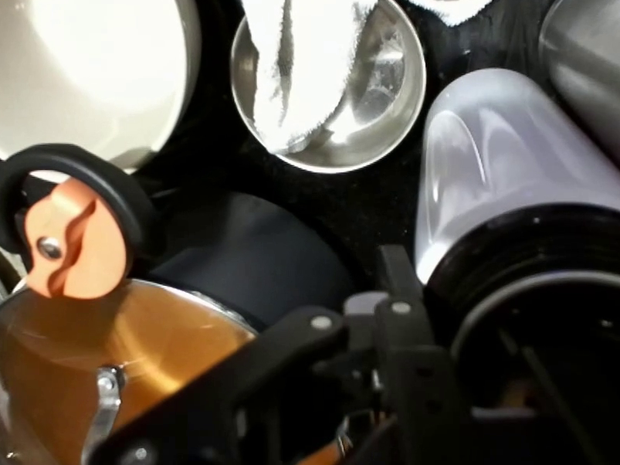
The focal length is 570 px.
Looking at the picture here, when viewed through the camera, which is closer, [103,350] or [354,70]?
[354,70]

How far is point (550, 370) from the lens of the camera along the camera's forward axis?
0.10 m

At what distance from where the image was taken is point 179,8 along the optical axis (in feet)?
0.87

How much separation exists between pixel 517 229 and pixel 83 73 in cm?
32.0

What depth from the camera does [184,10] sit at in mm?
275

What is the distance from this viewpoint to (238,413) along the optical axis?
9.5 cm

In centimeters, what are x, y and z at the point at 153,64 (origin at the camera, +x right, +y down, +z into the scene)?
(-9.9, -10.6, 35.7)

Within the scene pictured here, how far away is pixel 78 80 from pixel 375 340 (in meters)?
0.32

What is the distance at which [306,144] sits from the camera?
333mm

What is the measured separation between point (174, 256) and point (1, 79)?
16.1 cm

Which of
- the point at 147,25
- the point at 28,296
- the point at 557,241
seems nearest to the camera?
the point at 557,241

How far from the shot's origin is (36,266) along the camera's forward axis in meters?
0.26

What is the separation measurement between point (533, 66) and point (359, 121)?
4.09 inches

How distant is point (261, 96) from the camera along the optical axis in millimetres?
301

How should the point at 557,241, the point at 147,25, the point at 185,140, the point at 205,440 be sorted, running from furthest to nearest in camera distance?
the point at 185,140 > the point at 147,25 > the point at 557,241 > the point at 205,440

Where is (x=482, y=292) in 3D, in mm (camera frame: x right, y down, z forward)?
(40, 14, 130)

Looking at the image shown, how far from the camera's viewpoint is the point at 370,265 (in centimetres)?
40.8

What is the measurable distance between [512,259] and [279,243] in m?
0.22

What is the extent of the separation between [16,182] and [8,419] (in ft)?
0.62

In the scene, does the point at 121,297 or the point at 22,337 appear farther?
the point at 121,297

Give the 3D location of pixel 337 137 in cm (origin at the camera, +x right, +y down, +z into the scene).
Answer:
(1.7, -5.7, 33.4)

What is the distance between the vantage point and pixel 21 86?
34.6 centimetres

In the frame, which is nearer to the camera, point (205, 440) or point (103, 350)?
point (205, 440)
